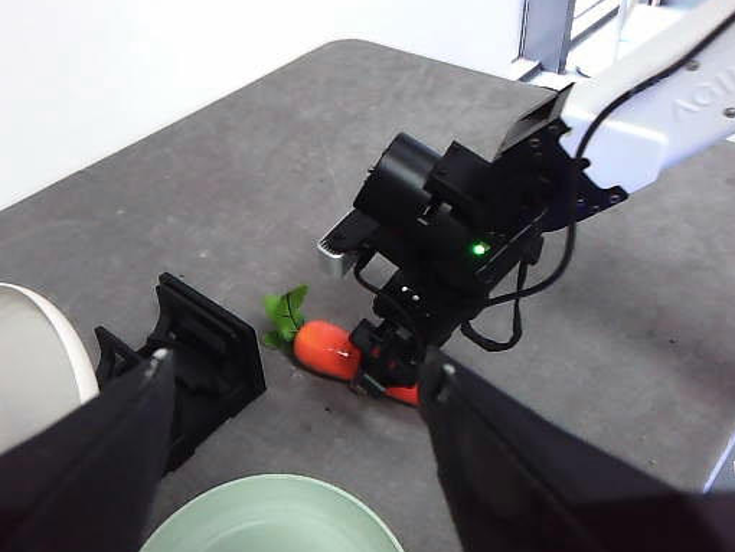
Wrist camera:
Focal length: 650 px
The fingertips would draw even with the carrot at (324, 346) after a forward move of 377 millimetres.
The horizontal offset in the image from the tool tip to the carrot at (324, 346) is 23 millimetres right.
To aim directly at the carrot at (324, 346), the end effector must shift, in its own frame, down.
